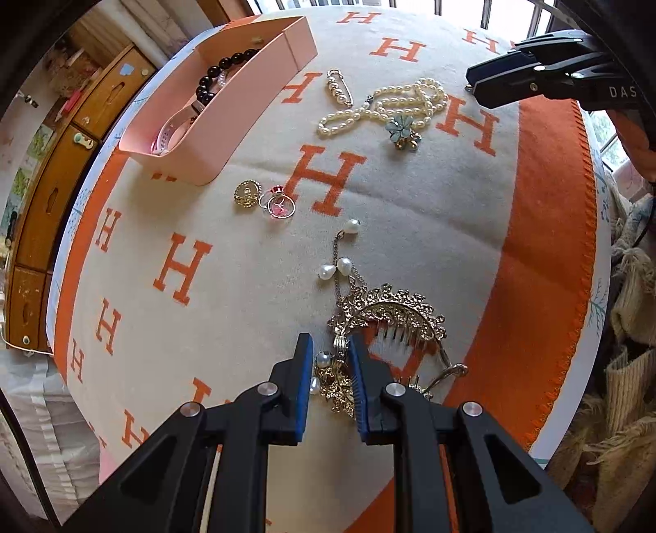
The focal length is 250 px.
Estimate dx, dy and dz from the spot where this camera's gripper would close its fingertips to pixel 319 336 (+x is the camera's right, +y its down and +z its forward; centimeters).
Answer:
(-0.4, -0.4, 0.3)

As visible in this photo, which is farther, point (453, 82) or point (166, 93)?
point (166, 93)

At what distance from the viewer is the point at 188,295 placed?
155mm

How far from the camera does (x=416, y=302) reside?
0.125 m

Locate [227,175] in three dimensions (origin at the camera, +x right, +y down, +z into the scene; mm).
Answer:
(-73, -77, 165)

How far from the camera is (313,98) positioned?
0.163 metres

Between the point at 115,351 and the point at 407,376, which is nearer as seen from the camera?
the point at 407,376

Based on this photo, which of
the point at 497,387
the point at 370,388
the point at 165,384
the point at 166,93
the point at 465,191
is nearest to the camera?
the point at 370,388

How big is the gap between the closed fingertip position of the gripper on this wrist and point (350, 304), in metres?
0.025

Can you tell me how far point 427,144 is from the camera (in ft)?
0.453

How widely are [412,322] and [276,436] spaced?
0.290 feet

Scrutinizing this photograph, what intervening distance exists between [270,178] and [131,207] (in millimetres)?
162

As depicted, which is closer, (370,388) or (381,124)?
(370,388)

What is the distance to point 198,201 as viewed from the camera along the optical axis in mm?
167

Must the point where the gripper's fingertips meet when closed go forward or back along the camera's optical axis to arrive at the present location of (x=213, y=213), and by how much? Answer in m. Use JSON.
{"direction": "forward", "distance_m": 0.031}

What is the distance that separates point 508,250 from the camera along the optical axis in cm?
11.8

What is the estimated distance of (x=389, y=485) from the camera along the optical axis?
4.31 inches

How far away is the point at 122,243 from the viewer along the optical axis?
0.184m

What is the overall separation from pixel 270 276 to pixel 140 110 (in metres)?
0.227

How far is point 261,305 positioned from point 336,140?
11.7 centimetres

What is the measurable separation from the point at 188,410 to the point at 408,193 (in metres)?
0.148

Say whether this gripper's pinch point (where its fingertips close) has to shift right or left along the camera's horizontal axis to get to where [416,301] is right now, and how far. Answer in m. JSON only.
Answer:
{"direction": "right", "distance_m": 0.047}

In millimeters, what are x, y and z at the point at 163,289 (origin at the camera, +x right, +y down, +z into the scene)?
(-123, 8, 162)

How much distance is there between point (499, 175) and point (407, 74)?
115mm

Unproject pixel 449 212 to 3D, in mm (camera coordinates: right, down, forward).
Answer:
(70, -38, 129)

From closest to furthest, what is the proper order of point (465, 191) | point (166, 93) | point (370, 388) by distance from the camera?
point (370, 388)
point (465, 191)
point (166, 93)

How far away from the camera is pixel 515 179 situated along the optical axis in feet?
0.400
